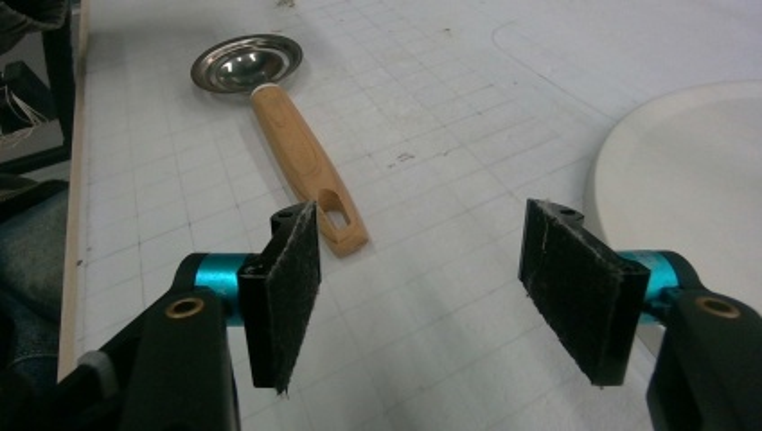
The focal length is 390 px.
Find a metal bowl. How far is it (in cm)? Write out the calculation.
Position in the image: (252, 60)
Opposite edges: (194, 80), (298, 45)
Apparent span = √((298 - 194)² + (80 - 45)²) = 110 px
Physical span ≈ 7.4 cm
Distance from the camera = focal length × physical span / apparent span = 390 × 7.4 / 110 = 26.2 cm
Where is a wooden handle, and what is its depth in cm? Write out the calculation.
Position in the image: (308, 167)
Opposite edges: (289, 179), (326, 157)
Apparent span = √((326 - 289)² + (179 - 157)²) = 43 px
Physical span ≈ 2.1 cm
Distance from the camera = focal length × physical span / apparent span = 390 × 2.1 / 43 = 19.0 cm
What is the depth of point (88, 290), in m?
0.169
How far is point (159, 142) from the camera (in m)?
0.232
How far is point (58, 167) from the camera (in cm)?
122.4
